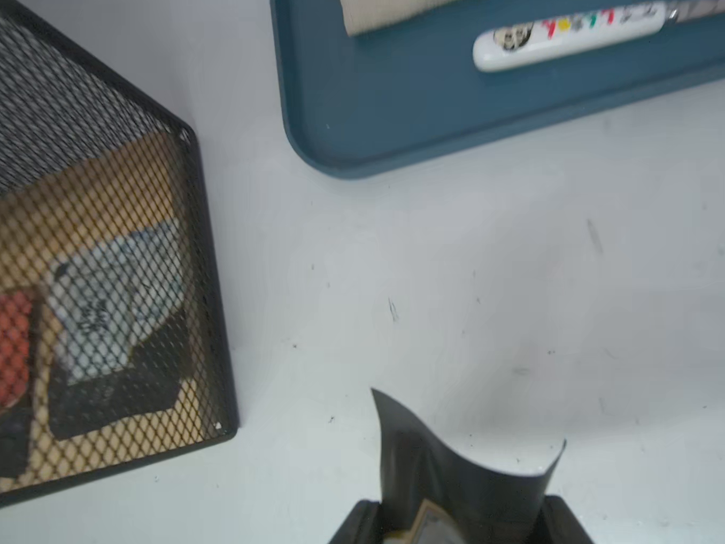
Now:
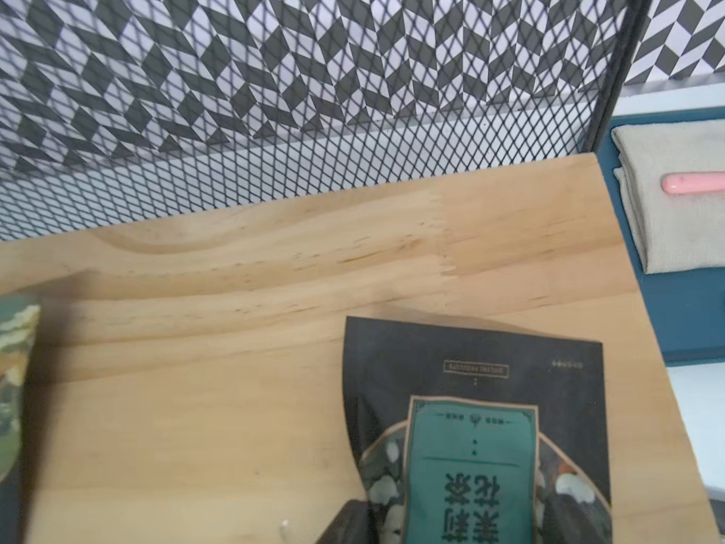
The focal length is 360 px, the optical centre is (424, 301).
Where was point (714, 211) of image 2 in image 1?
out of view
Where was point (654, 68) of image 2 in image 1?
out of view
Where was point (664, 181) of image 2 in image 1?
out of view
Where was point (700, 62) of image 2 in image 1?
out of view
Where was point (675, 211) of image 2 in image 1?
out of view
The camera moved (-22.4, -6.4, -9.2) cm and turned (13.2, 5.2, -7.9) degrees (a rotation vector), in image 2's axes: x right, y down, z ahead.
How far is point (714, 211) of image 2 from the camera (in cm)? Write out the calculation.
Match in image 1: out of view, so can't triangulate
Depth by eye ≈ 33.0 cm
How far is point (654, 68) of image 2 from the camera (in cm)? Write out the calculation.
Match in image 1: out of view, so can't triangulate
Depth by eye ≈ 38.2 cm
